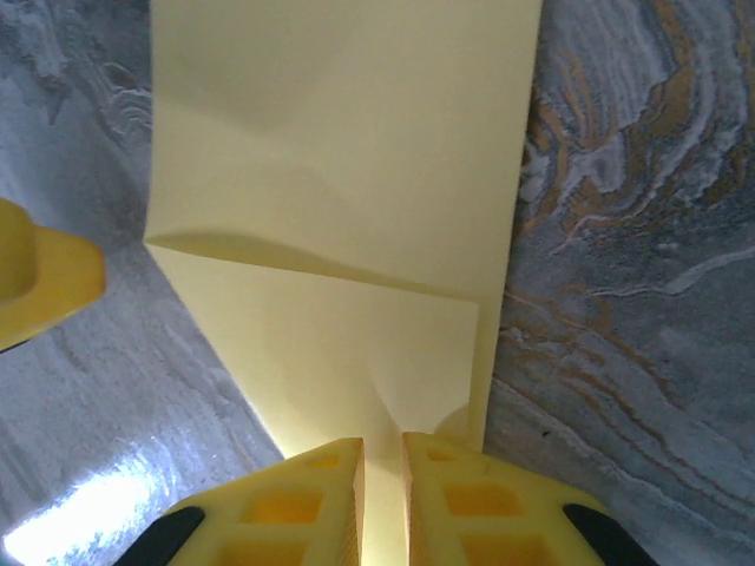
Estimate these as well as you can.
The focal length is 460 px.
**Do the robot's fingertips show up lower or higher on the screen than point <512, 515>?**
higher

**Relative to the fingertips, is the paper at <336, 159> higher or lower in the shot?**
higher

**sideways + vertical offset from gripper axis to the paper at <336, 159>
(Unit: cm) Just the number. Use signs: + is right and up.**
[-1.0, 5.4]

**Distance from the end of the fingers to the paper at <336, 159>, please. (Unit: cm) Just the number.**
6.2

